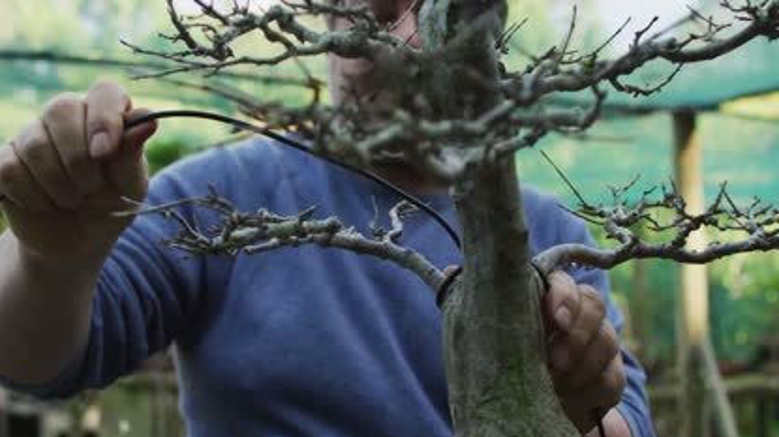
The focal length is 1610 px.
the tree branch @ [284, 233]/the wooden post @ [697, 306] farther from lens ... the wooden post
